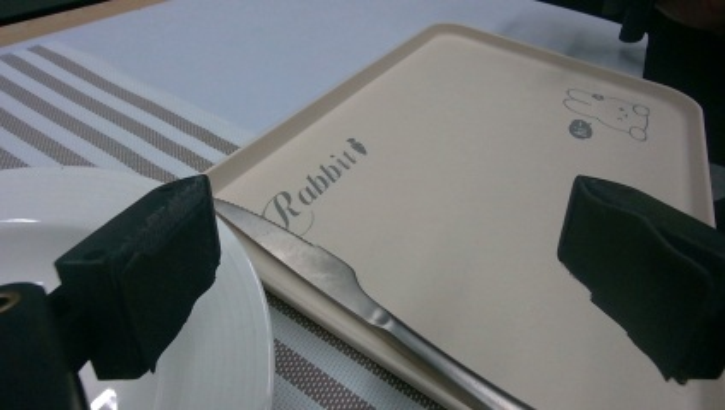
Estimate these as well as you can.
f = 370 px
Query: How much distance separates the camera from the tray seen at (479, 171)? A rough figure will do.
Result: The z-distance from the camera to the tray seen at (479, 171) is 26 cm.
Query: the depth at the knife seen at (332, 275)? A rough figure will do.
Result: The photo places the knife seen at (332, 275) at a depth of 19 cm.
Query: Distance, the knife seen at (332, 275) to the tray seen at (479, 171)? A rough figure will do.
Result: The real-world distance between the knife seen at (332, 275) and the tray seen at (479, 171) is approximately 13 cm.
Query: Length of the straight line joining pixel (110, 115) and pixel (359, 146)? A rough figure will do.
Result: The direct distance between pixel (110, 115) and pixel (359, 146) works out to 18 cm.
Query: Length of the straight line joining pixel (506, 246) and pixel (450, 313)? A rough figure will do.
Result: A straight line from pixel (506, 246) to pixel (450, 313) would be 6 cm long.
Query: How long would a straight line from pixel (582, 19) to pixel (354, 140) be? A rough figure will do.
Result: The real-world distance between pixel (582, 19) and pixel (354, 140) is approximately 48 cm.
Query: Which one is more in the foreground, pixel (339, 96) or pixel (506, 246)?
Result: Checking pixel (339, 96) against pixel (506, 246), the one with less depth is pixel (506, 246).
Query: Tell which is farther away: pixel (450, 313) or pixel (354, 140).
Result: Of the two, pixel (450, 313) and pixel (354, 140), the farther is pixel (354, 140).
